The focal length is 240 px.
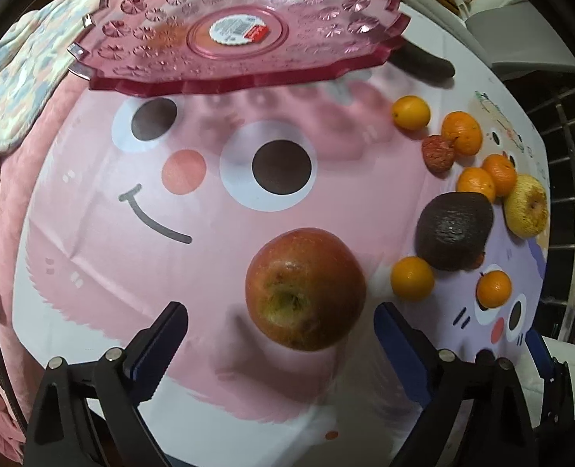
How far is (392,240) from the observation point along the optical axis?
172 millimetres

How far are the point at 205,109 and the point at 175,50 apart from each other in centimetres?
8.2

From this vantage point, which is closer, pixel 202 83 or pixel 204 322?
pixel 202 83

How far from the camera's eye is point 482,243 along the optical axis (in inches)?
5.09

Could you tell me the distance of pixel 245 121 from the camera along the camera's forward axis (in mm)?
163

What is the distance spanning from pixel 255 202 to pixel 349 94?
0.408ft

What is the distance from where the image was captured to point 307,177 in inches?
6.54

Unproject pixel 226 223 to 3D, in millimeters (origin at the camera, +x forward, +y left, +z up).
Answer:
(157, 41, 7)

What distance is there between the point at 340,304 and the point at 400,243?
94mm

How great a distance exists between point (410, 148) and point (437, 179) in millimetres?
38

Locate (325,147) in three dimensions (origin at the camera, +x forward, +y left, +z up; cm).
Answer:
(16.9, -2.8, 6.4)

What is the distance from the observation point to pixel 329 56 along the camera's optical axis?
0.411ft

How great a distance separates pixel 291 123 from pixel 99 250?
178 mm

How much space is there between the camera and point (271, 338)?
0.386ft

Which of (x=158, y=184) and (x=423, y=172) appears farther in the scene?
(x=423, y=172)

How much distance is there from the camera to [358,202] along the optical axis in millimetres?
170

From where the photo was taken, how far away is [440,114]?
189mm

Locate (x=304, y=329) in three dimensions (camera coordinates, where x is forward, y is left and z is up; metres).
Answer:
(0.108, -0.009, -0.046)

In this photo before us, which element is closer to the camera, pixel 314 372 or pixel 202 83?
pixel 202 83

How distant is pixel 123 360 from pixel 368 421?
213mm

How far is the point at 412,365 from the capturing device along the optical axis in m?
0.069
